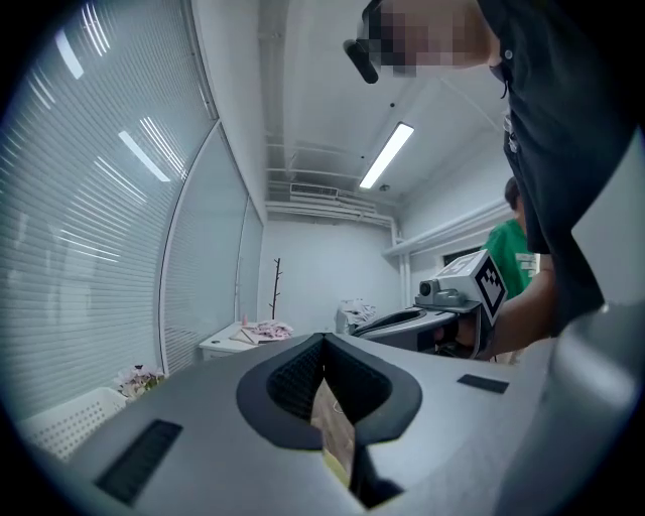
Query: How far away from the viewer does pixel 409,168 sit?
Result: The range from the camera to pixel 409,168 is 8 feet.
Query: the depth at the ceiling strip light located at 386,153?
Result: The depth at the ceiling strip light located at 386,153 is 5 feet.
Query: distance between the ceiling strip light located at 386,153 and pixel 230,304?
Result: Taking depth into account, the ceiling strip light located at 386,153 and pixel 230,304 are 8 feet apart.
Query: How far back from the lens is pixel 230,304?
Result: By my estimate, pixel 230,304 is 5 feet from the camera.
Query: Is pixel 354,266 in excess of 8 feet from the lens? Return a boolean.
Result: True
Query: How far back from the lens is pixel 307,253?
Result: Pixel 307,253 appears at a camera distance of 10 feet.
